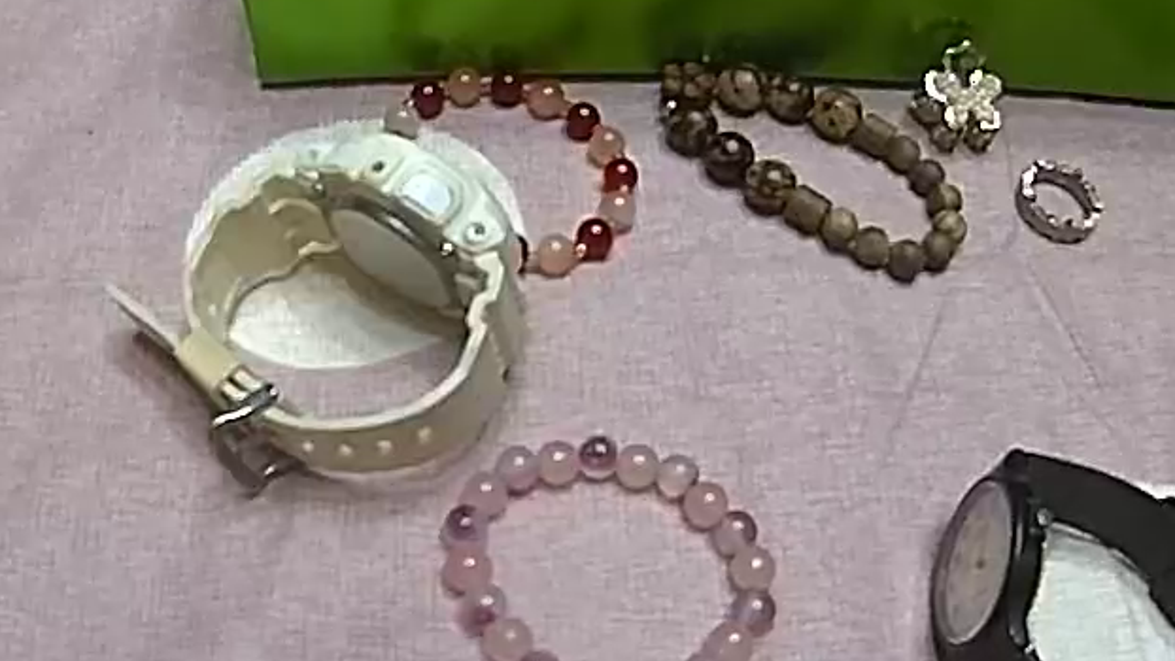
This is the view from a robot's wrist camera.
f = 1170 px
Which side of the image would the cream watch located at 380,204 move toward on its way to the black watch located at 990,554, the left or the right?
Right.
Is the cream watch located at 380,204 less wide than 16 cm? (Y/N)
Y.
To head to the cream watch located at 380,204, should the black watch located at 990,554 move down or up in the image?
Up.
